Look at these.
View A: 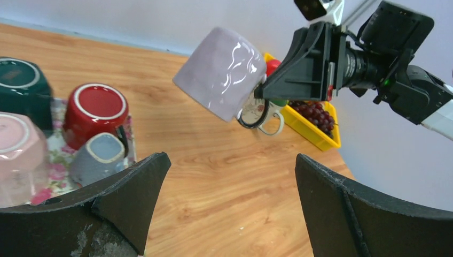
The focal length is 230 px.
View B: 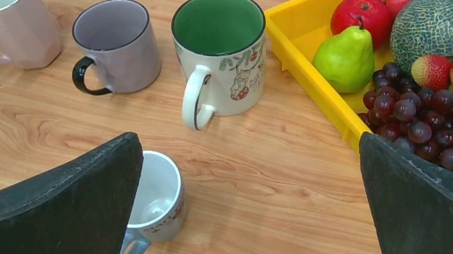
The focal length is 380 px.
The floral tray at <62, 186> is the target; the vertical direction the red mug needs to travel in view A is down.
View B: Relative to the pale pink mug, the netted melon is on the right in the image.
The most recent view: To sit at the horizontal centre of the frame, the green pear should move left.
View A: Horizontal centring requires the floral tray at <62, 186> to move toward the right.
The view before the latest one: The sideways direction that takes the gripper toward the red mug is left.
